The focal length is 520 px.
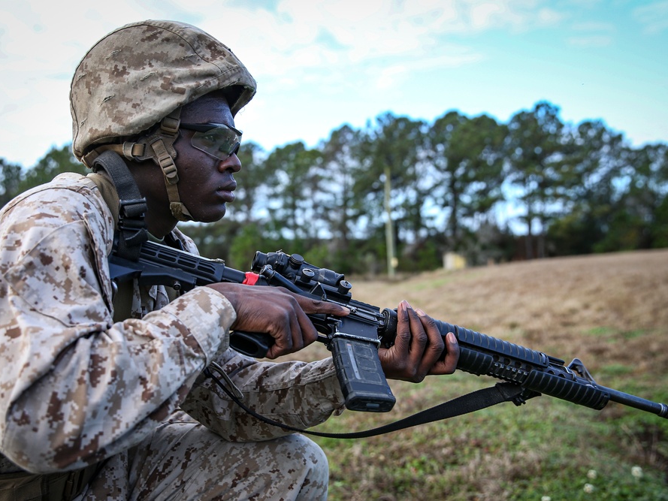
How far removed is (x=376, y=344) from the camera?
2656mm

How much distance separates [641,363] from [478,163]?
120 feet

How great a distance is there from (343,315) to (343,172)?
39.5 meters

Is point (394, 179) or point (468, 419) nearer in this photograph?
point (468, 419)

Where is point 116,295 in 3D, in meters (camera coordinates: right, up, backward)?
(-0.92, -0.19, -2.22)

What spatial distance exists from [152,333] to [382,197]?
40.0 metres

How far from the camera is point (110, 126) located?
2329 millimetres

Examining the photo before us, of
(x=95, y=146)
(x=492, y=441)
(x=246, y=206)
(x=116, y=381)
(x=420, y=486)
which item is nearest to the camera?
(x=116, y=381)

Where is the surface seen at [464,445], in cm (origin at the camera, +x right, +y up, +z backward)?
(117, -174, -469)

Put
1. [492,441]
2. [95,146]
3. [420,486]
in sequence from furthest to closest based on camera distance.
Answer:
[492,441] → [420,486] → [95,146]

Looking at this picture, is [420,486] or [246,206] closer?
[420,486]

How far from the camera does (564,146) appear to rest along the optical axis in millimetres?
44422

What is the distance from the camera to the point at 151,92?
2.34 metres

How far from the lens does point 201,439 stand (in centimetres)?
271

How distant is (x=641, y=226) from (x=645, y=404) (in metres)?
42.9

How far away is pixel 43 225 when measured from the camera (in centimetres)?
172

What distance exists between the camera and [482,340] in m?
2.84

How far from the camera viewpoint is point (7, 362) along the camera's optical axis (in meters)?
1.53

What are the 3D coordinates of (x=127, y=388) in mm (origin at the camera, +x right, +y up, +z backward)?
(-652, -436, -1654)

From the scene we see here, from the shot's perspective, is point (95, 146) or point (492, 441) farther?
point (492, 441)

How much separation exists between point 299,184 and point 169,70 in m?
37.3

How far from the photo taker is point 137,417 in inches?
64.9

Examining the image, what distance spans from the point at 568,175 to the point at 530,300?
3268cm
